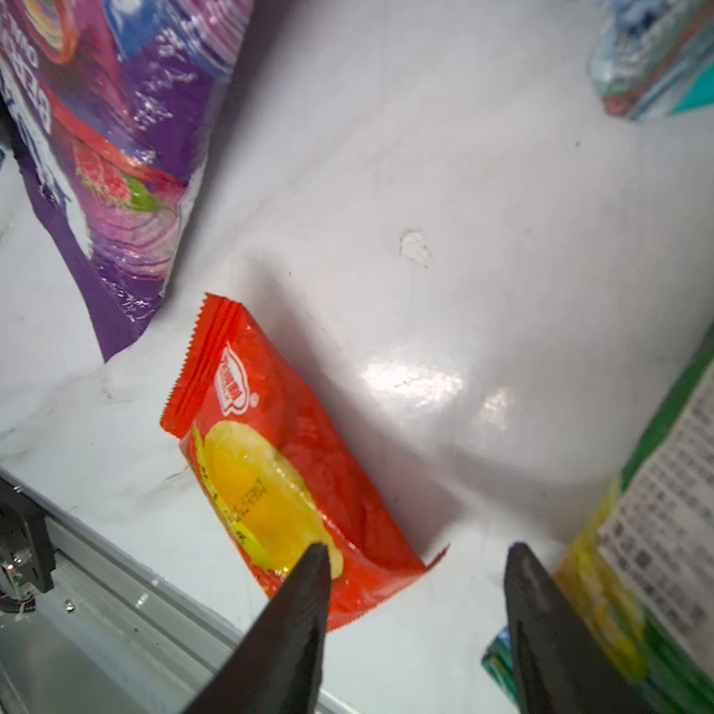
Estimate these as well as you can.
Aligning the TCP with the red snack packet near (287, 487) requires a shift to the left.
Along the gripper's pointing direction, the red snack packet near (287, 487) lies ahead of the fingertips by 0.8 inches.
